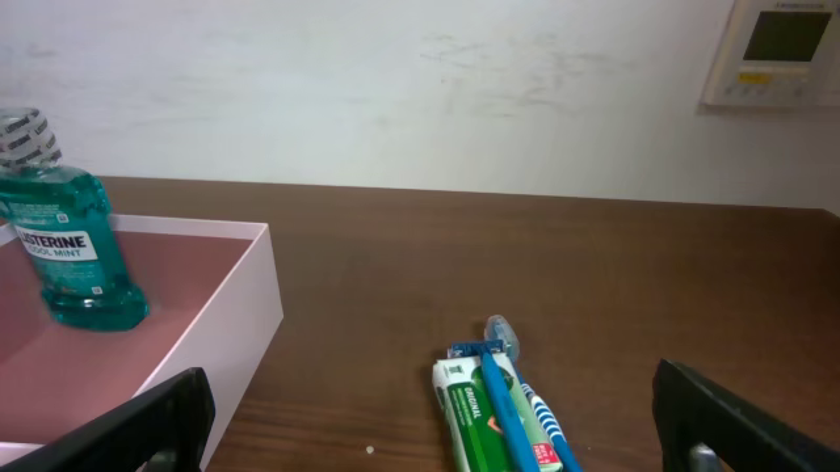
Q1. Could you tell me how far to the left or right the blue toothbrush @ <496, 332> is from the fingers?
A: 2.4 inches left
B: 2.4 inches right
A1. B

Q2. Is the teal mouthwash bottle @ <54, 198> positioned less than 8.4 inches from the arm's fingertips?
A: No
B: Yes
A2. A

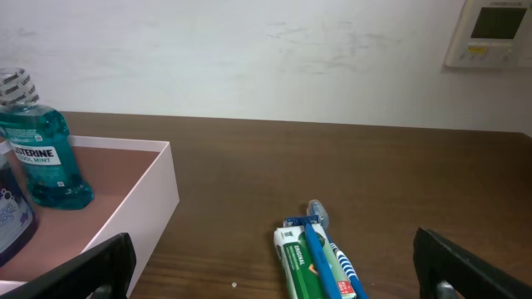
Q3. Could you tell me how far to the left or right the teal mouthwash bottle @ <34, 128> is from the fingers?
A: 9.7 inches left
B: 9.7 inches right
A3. A

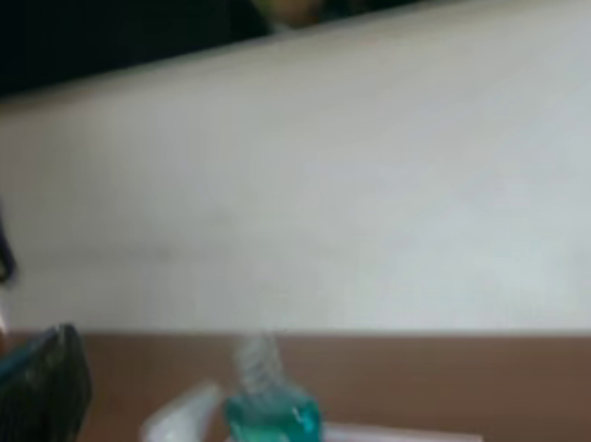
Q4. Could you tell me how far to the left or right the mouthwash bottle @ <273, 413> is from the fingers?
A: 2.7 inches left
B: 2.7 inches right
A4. A

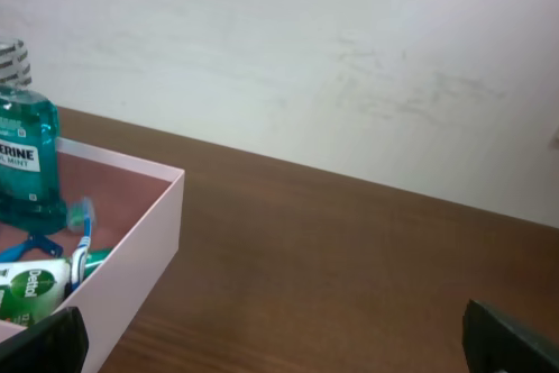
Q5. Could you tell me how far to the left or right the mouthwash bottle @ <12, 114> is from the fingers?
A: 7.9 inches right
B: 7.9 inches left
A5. B

